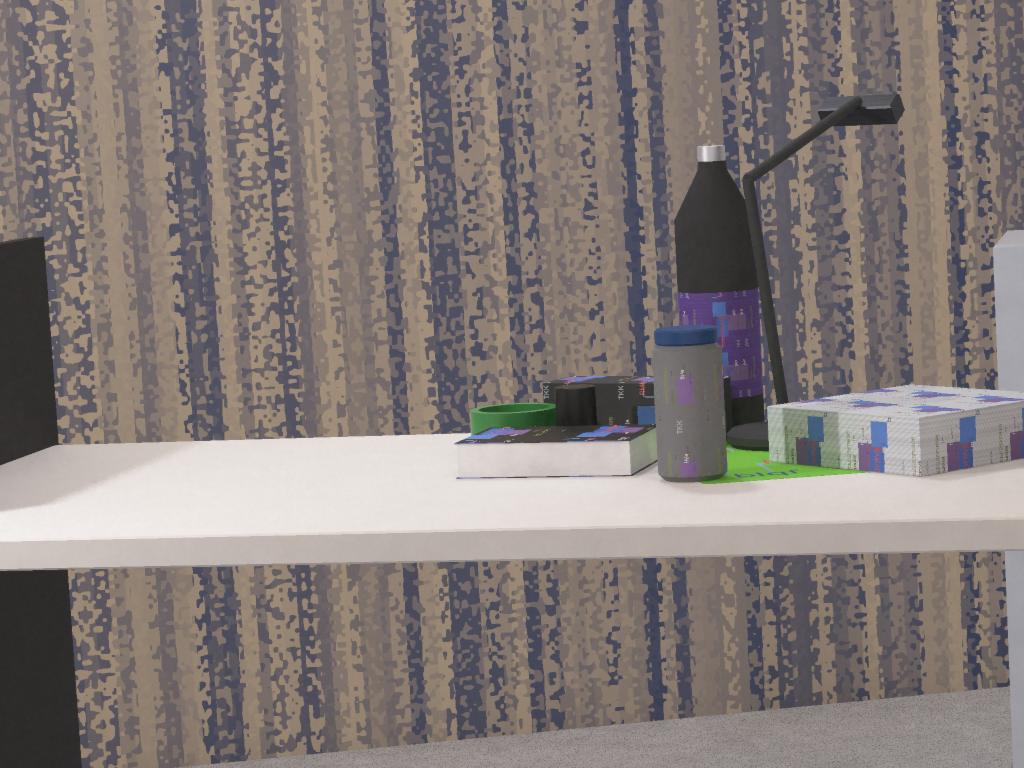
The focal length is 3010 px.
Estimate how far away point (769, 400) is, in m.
5.590
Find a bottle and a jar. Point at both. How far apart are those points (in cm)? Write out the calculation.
Bottle: pixel (721, 278), depth ≈ 323.1 cm
Jar: pixel (689, 403), depth ≈ 288.8 cm
Gap in the image plane ≈ 14.3 cm
Depth gap = 323.1 - 288.8 = 34.3 cm
Distance = √(gap in the image plane² + depth gap²) = √(14.3² + 34.3²) = 37.2 cm
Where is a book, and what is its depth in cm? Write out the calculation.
Location: (557, 451)
Edge pixels: (457, 453), (656, 449)
Apparent size = √((656 - 457)² + (453 - 449)²) = 199 px
Physical size ≈ 20.4 cm
Depth = focal length · physical size / apparent size = 3010 · 20.4 / 199 = 308.6 cm
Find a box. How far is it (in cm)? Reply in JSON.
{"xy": [900, 430], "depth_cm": 286.6}
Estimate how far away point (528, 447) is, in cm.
300.1
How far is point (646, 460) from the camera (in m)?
3.036
